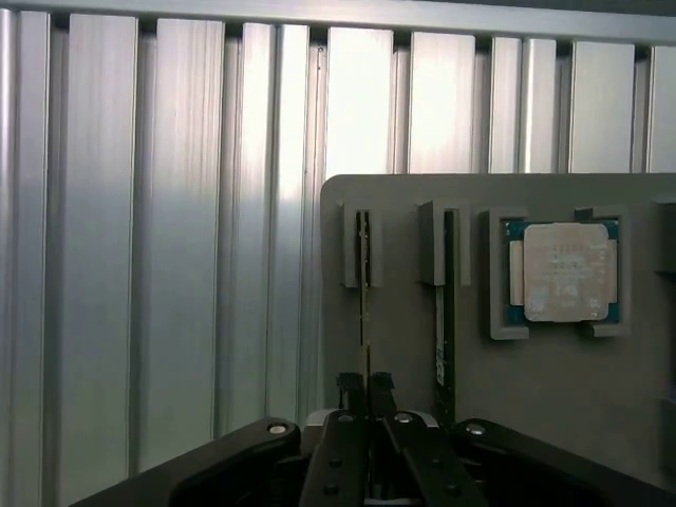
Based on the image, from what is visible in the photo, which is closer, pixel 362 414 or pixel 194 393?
pixel 362 414

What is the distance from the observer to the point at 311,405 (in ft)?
0.640

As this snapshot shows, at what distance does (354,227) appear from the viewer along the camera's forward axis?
6.71 inches

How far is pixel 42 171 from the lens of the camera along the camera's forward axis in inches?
7.43

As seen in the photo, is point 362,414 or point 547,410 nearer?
point 362,414

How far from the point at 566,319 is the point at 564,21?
0.143 meters

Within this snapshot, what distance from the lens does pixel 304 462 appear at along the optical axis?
0.097 meters

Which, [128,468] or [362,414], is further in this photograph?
[128,468]

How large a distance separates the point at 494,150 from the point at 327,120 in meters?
0.081

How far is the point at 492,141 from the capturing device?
0.652 feet

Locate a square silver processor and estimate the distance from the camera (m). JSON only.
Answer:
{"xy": [560, 270], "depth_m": 0.179}

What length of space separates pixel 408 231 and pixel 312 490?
13.2 cm

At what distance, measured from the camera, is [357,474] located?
0.080 meters

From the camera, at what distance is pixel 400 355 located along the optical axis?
189 mm

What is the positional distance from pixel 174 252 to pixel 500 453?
15.7 centimetres

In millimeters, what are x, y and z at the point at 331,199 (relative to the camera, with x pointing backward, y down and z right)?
(-189, -27, -3)

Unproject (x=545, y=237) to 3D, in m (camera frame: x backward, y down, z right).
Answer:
(-0.178, -0.009, 0.090)

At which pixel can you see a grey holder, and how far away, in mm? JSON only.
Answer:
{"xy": [407, 350], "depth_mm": 189}

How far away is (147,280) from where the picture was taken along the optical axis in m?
0.191
